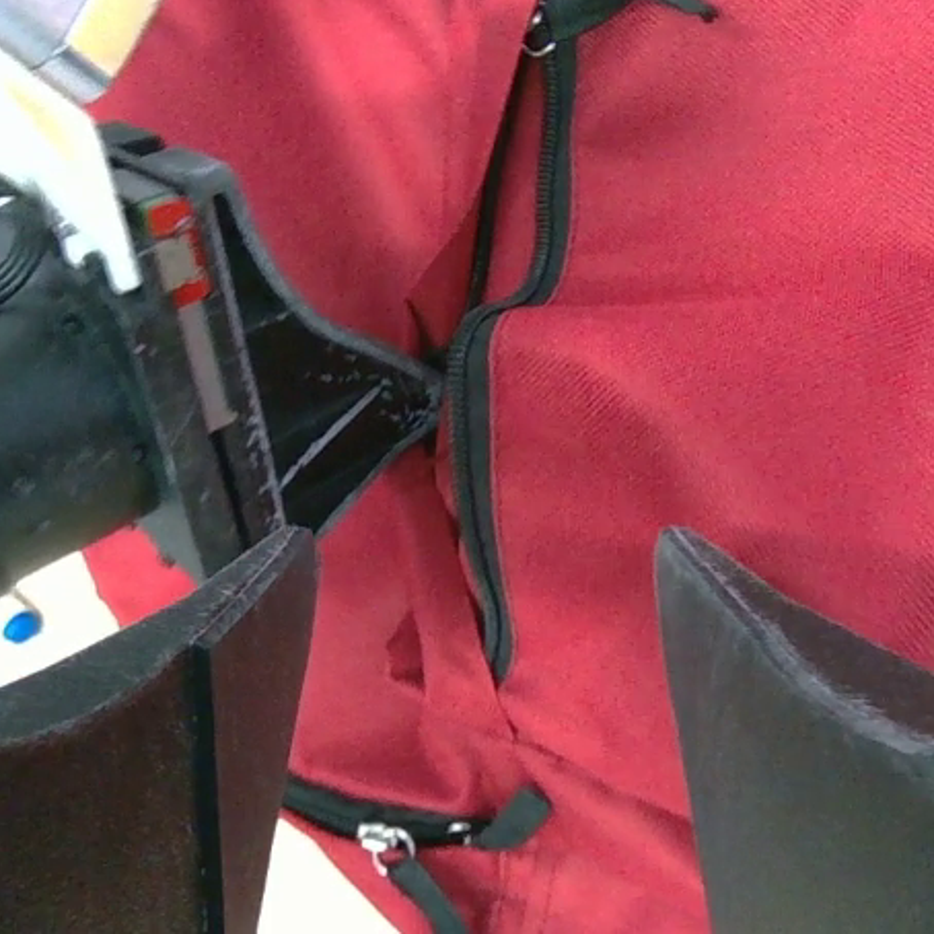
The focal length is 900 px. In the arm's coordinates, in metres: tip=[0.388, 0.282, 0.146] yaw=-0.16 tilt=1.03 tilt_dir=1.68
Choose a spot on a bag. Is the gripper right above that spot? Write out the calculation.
Bag: at (844, 233)
Where the gripper would land: (603, 540)
Error right in the image ≈ 0.055 m
Error up in the image ≈ 0.064 m
Image right, in the arm's axes = (cos(yaw), sin(yaw)) = (cos(-0.16), sin(-0.16)) = (0.987, -0.159)
Image up, in the arm's axes = (-sin(yaw), cos(yaw)) = (0.159, 0.987)
Move = error right × image right + error up × image up = 0.055 × (0.987, -0.159) + 0.064 × (0.159, 0.987) = (0.064, 0.054) m
Target = tip + move = (0.388, 0.282) + (0.064, 0.054) = (0.452, 0.336) m
Length of the move = √(0.064² + 0.054²) = 0.084 m
Lined up (within 0.02 m)? 0.084 ≥ 0.02, so no
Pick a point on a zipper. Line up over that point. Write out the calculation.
Zipper: at (577, 9)
Where the gripper would land: (603, 540)
Error right in the image ≈ -0.002 m
Error up in the image ≈ 0.125 m
Image right, in the arm's axes = (cos(yaw), sin(yaw)) = (cos(-0.16), sin(-0.16)) = (0.987, -0.159)
Image up, in the arm's axes = (-sin(yaw), cos(yaw)) = (0.159, 0.987)
Move = error right × image right + error up × image up = -0.002 × (0.987, -0.159) + 0.125 × (0.159, 0.987) = (0.018, 0.124) m
Target = tip + move = (0.388, 0.282) + (0.018, 0.124) = (0.406, 0.406) m
Length of the move = √(0.018² + 0.124²) = 0.125 m
Lined up already (within 0.02 m)? 0.125 ≥ 0.02, so no
